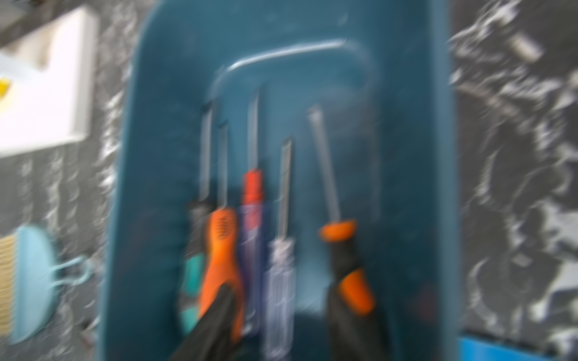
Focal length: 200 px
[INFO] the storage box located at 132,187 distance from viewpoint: 12.7 centimetres
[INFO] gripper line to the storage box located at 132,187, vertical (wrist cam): up by 2.9 centimetres
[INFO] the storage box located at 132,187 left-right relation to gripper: left
